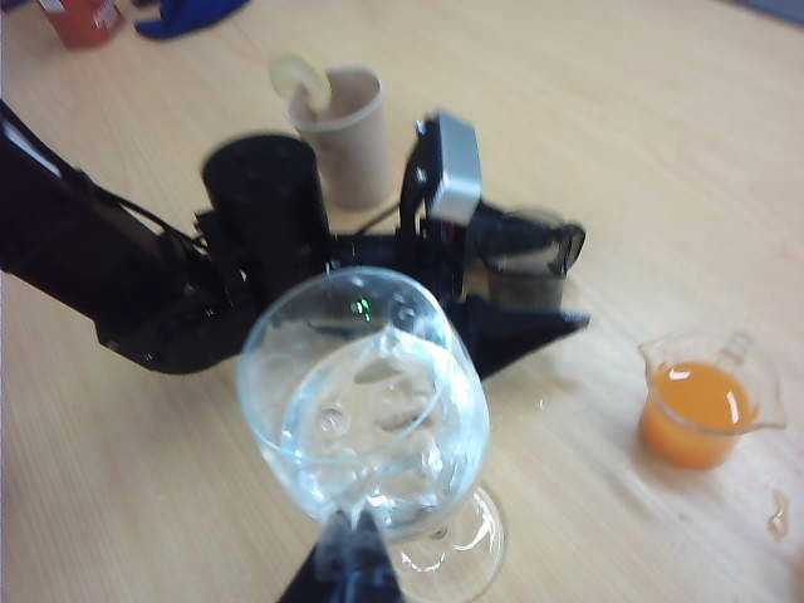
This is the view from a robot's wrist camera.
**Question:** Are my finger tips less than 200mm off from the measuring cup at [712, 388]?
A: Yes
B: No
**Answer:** B

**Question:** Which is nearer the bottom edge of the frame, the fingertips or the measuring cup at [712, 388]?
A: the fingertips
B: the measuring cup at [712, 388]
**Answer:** A

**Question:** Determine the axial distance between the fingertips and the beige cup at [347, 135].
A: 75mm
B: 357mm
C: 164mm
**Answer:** B

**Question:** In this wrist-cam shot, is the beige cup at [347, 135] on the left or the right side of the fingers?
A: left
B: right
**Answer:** A

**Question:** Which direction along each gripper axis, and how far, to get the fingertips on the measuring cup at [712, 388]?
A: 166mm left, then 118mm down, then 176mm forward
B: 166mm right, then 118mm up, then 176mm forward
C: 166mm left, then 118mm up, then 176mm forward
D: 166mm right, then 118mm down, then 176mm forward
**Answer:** D

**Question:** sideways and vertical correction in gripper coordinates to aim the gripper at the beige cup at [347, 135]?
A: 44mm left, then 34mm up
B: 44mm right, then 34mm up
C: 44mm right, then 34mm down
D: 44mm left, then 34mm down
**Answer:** D

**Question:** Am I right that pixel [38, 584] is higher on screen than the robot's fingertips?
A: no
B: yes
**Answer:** A

